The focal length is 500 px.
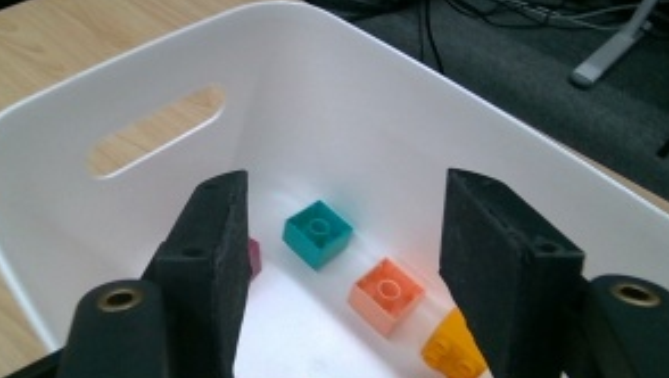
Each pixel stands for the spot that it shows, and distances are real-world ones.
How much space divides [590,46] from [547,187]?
179.3 cm

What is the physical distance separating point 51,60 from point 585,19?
189.8 cm

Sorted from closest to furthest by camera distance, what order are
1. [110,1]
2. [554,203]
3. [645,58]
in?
[554,203] < [110,1] < [645,58]

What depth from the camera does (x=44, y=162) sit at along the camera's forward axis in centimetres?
20.5

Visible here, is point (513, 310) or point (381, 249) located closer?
point (513, 310)

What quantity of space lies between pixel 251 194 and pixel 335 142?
0.079 metres

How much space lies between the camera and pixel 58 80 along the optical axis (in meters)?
0.408

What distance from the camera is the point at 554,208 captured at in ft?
0.710

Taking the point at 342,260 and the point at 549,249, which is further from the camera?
the point at 342,260

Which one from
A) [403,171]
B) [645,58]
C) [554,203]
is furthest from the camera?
[645,58]

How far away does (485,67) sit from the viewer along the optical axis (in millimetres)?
1607

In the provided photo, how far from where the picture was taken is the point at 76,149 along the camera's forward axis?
215mm

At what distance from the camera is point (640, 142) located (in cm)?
145.5

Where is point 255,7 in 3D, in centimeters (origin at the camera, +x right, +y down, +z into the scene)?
(-4.0, -9.2, 24.5)

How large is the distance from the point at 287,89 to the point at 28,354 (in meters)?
0.209

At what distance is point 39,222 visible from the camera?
0.212m

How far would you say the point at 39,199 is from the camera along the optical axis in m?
0.210

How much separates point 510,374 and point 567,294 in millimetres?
16

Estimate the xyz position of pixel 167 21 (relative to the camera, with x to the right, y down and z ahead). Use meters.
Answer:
(-0.167, -0.167, 0.477)

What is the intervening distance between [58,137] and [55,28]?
1.038 feet

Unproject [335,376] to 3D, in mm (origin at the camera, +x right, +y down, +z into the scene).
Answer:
(0, 105, 279)

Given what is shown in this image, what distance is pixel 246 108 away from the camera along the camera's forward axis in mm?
286

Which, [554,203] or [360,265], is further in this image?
[360,265]
